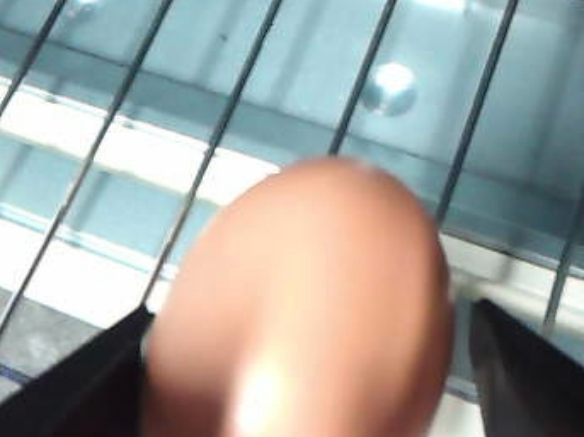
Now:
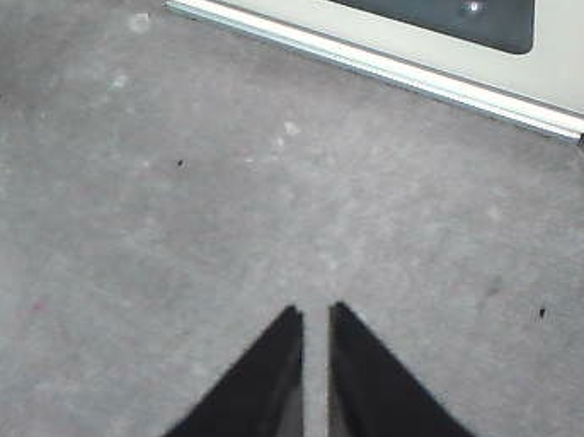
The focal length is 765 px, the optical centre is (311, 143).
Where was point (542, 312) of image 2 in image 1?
out of view
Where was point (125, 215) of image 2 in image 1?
out of view
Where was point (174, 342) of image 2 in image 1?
out of view
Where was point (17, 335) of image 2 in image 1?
out of view
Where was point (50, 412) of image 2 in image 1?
out of view
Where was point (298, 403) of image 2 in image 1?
on the gripper
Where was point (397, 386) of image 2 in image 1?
on the gripper
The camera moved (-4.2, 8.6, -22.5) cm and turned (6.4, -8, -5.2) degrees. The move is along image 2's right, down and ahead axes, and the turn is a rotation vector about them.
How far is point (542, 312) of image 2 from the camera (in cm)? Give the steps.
Match in image 1: out of view, so can't triangulate
Depth ≈ 36.0 cm
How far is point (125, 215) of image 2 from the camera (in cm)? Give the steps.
Match in image 1: out of view, so can't triangulate
Depth ≈ 43.7 cm
